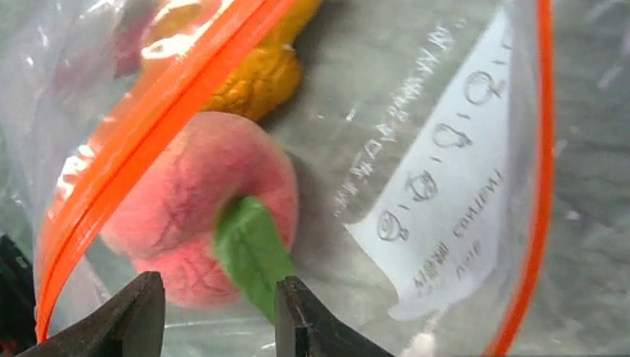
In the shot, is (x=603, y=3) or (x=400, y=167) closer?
(x=603, y=3)

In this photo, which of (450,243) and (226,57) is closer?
(226,57)

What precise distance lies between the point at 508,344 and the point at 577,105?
7.4 cm

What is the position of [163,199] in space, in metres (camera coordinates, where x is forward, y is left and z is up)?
(0.167, 0.046, -0.006)

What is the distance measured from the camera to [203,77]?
128 mm

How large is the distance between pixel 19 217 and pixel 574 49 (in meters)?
0.321

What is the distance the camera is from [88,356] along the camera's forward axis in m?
0.081

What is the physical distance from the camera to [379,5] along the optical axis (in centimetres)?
20.2

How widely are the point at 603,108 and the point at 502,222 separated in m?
0.042

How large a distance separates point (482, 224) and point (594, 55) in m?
0.057

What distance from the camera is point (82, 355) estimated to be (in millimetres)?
82

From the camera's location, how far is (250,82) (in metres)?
0.204

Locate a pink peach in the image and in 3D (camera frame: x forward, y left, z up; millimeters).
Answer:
(180, 202), at (168, 41, -7)

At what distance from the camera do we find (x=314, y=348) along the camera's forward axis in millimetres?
90

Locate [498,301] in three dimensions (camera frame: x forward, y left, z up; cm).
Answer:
(18.4, -5.8, -3.9)

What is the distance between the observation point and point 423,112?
0.195 metres

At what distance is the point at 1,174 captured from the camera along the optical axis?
0.350 meters

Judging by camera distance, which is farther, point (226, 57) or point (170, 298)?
point (170, 298)
